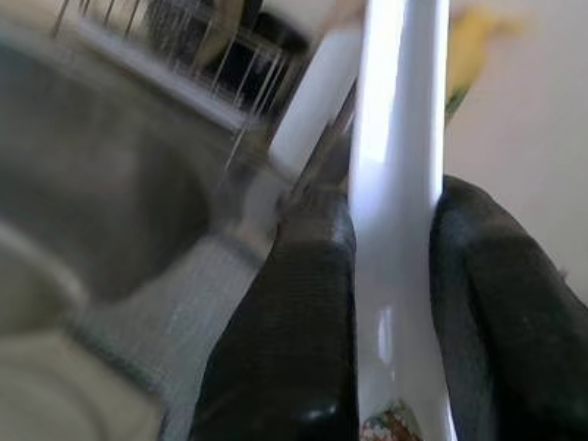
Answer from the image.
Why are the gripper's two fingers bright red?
The gripper's fingers are not red; they are black.
Need to know the nearer one: point (515, 112) or the spot at (396, 113).
the spot at (396, 113)
what's the real distance point (568, 78) to point (65, 264)
Give it in centimetres.
43.6 centimetres
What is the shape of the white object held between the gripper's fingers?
It is long and narrow, like a strip.
So is point (216, 115) further from the camera than 30 centimetres, would you say?
yes
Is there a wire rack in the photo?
Yes, at the top left.
The spot at (396, 113) from point (93, 199), distance? Give it in centimetres.
42.2 centimetres
